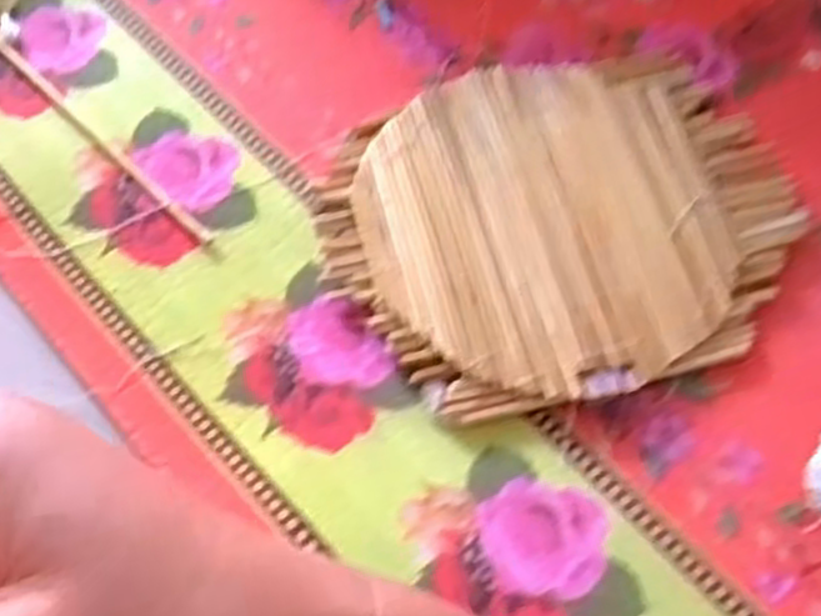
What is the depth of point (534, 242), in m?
0.851
